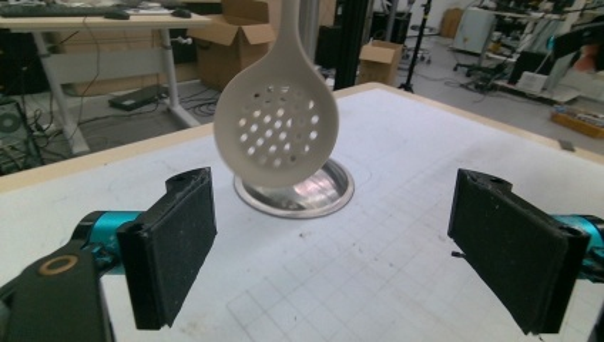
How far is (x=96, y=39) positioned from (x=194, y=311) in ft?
6.771

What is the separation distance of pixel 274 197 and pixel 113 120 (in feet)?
6.368

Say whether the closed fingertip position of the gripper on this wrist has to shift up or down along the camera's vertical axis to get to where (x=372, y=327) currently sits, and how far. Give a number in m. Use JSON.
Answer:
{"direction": "down", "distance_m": 0.111}

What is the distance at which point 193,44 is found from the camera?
8.202 feet

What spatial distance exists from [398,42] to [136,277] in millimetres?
4278

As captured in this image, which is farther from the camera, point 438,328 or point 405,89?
point 405,89

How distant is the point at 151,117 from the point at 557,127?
3053 mm

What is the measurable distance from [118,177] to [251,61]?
206.8 centimetres

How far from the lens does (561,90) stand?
10.360 feet

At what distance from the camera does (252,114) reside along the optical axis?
0.846 ft

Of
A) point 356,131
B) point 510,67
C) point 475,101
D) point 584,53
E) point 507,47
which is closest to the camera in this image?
point 584,53

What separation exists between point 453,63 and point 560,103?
5.058 feet

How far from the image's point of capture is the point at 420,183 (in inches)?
16.02

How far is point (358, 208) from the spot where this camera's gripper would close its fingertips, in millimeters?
248

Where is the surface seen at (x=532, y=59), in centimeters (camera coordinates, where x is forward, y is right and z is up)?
(302.3, 226.7, 110.3)

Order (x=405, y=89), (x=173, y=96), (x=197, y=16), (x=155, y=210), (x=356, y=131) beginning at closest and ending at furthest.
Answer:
(x=155, y=210) → (x=356, y=131) → (x=197, y=16) → (x=405, y=89) → (x=173, y=96)

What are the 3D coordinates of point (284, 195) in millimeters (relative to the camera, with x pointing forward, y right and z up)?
(354, -21, -29)

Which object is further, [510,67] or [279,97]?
[510,67]

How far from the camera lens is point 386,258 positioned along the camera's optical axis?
0.958ft

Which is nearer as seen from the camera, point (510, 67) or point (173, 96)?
point (173, 96)

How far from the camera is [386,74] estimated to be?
8.998ft

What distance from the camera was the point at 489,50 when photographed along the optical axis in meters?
4.520

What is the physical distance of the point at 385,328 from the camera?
23.3cm

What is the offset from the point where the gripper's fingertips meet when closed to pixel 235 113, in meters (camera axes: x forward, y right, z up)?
(0.140, -0.064, 0.055)

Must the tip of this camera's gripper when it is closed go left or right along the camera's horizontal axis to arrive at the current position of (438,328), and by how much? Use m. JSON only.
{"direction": "right", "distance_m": 0.095}

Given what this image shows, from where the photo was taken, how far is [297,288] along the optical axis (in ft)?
0.845

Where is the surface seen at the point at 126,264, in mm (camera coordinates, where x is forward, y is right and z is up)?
(65, -37, -20)
